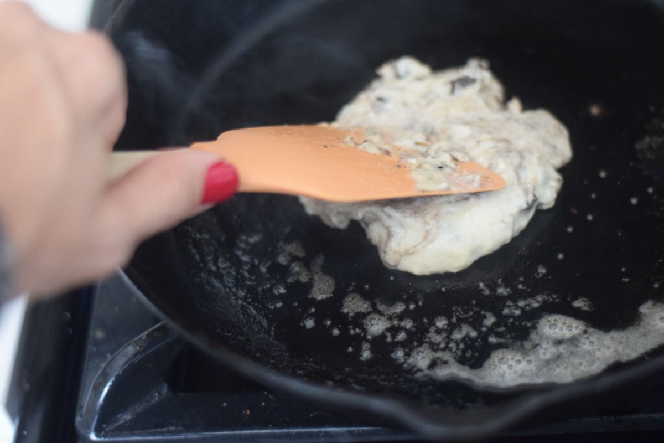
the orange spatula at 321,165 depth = 27.3 cm
